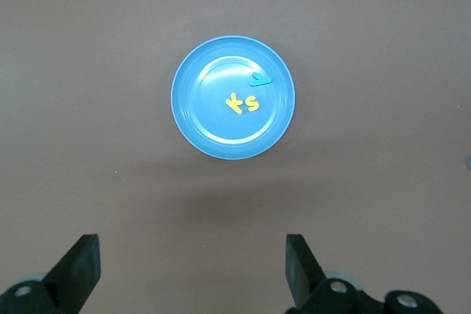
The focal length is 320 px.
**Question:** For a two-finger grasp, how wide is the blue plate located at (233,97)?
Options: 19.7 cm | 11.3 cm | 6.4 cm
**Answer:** 19.7 cm

